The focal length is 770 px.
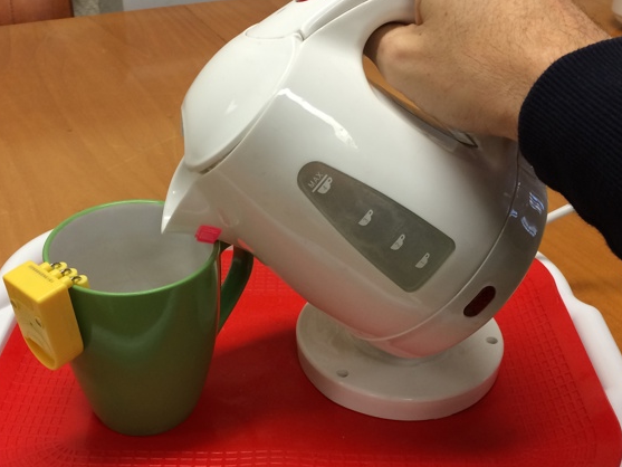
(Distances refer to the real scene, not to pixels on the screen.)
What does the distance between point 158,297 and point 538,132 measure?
0.68 ft

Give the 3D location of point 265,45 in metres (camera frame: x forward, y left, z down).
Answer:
(0.40, 0.02, -0.10)

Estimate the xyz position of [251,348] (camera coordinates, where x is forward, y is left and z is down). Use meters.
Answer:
(0.53, 0.04, 0.08)

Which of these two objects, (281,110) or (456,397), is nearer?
(281,110)

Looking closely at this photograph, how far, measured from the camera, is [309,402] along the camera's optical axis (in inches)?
19.3

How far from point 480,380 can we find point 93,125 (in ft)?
1.64

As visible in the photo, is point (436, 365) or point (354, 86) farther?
point (436, 365)

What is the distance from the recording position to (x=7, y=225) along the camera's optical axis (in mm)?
648

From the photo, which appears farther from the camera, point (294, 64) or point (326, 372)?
point (326, 372)

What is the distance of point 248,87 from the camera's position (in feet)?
1.27

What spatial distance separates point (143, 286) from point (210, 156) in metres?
0.14

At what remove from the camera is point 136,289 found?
490mm

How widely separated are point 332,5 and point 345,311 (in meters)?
0.17

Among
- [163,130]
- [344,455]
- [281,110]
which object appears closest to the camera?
[281,110]

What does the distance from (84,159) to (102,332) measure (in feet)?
1.23

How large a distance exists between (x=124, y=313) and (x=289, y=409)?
0.14 m

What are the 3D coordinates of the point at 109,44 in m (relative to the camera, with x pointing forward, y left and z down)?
(0.98, 0.26, -0.24)

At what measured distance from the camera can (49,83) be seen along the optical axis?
0.87 meters

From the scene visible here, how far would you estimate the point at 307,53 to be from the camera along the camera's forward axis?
393mm

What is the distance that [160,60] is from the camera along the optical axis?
3.09ft

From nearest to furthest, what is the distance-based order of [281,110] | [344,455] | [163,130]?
[281,110] < [344,455] < [163,130]

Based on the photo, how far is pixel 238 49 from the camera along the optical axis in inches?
15.9

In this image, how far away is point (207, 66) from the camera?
416 millimetres
